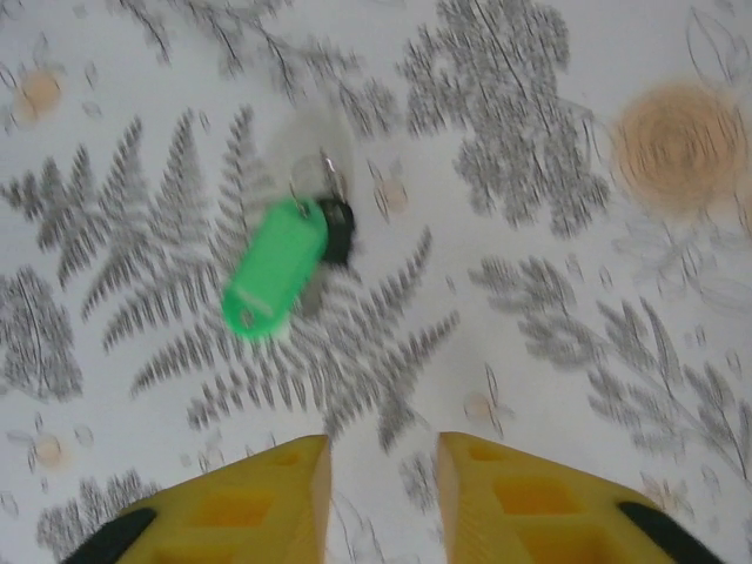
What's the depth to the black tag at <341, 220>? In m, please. 0.15 m
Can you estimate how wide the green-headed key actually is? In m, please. 0.02 m
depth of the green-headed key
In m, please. 0.14 m
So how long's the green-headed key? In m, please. 0.05 m
